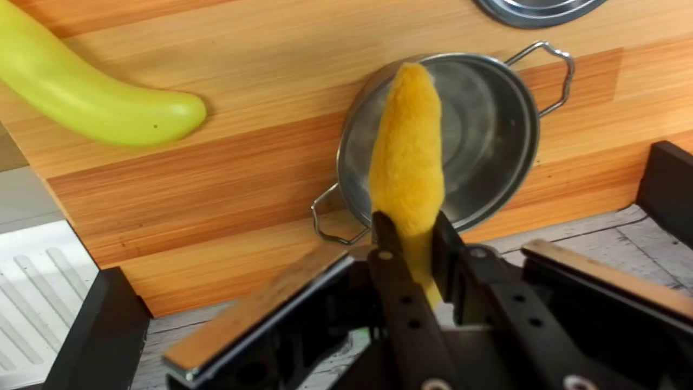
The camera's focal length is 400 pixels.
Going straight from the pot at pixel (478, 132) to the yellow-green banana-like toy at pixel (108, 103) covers 0.18 m.
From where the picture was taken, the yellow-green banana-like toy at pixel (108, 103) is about 0.16 m away.
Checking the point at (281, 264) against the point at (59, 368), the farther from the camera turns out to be the point at (281, 264).
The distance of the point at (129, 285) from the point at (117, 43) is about 0.14 m.
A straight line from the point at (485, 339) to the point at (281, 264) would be 0.18 m long.
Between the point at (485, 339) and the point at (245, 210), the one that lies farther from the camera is the point at (245, 210).
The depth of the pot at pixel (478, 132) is 0.21 m.
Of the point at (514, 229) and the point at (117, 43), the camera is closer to the point at (117, 43).
